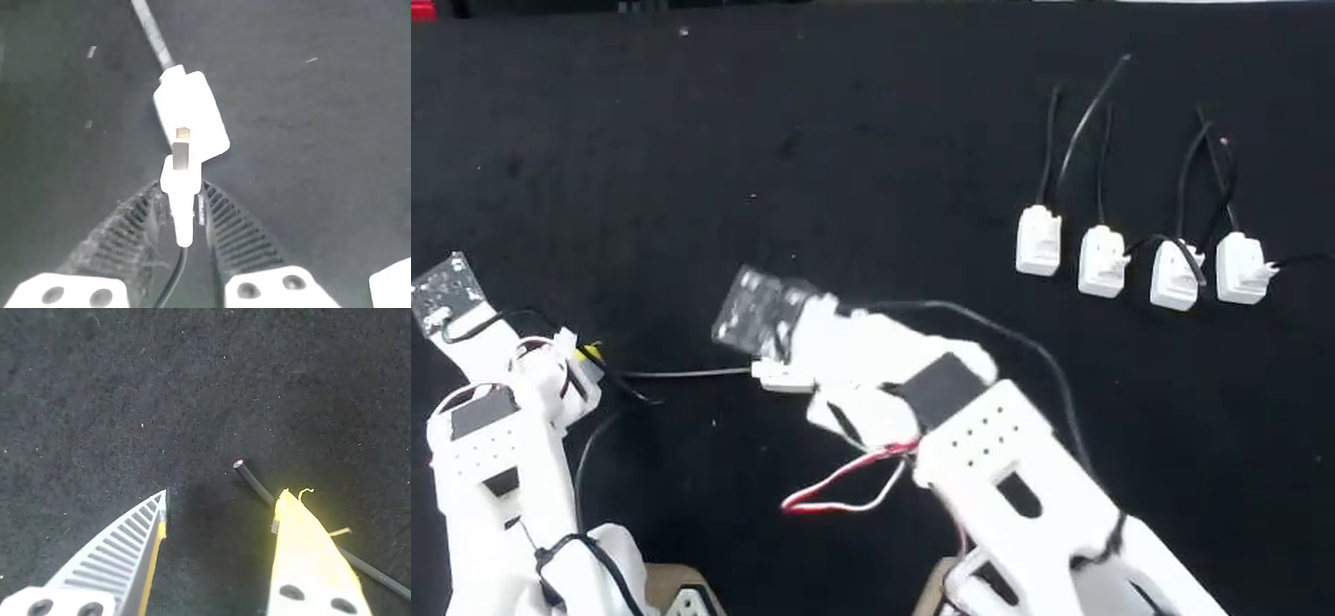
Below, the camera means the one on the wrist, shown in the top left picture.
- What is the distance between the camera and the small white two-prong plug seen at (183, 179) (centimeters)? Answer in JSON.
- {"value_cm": 12.0}
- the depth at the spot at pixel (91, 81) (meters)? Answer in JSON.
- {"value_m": 0.167}
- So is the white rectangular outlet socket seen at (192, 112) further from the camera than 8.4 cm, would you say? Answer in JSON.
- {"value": true}
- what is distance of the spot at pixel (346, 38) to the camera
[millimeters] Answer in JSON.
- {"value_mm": 205}
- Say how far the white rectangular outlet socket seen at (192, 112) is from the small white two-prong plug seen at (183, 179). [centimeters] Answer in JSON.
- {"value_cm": 6.2}
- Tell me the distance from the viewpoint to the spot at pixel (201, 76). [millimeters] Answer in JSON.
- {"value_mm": 172}
